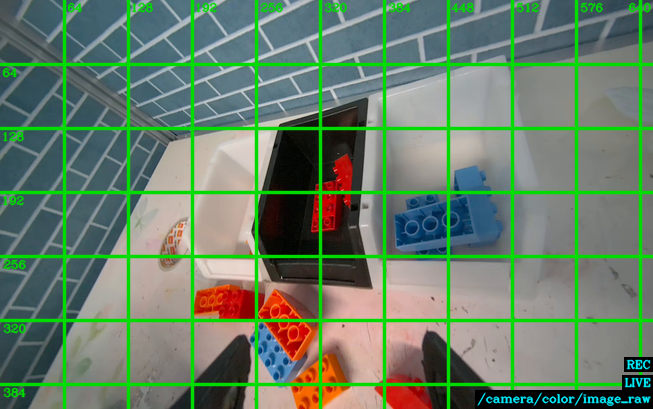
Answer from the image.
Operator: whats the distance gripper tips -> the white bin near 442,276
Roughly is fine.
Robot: 13 centimeters
